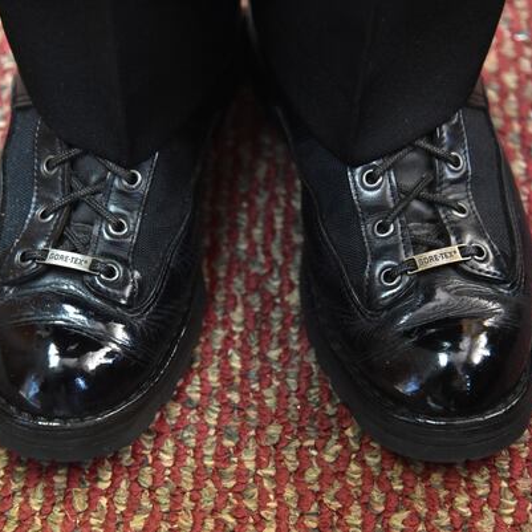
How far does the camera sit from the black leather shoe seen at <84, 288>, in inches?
28 in
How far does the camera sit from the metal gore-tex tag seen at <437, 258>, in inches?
28 in
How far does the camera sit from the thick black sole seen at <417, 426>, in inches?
28 in
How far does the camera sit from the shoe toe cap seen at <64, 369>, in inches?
28 in
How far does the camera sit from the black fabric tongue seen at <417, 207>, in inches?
29 in
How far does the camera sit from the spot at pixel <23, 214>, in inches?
29 in
